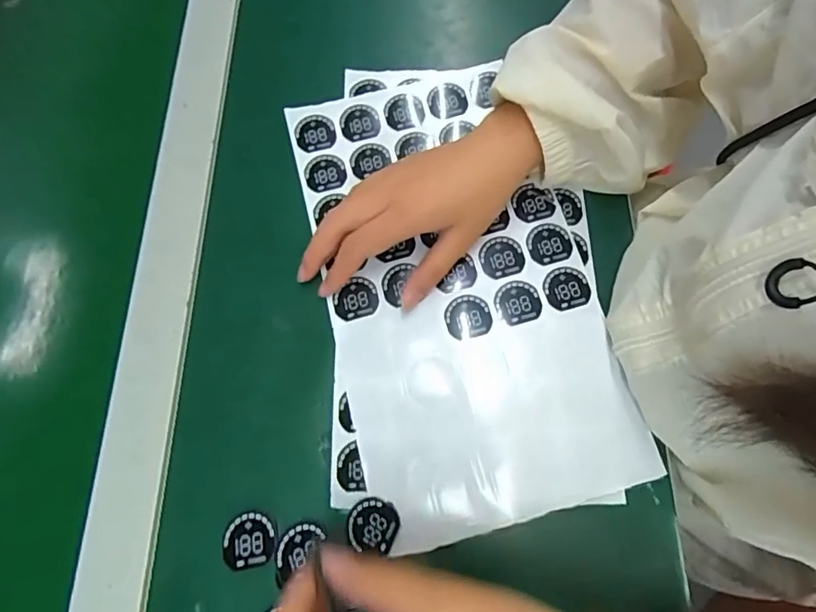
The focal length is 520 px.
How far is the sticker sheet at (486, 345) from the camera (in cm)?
34.5
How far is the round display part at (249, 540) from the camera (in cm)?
29.4
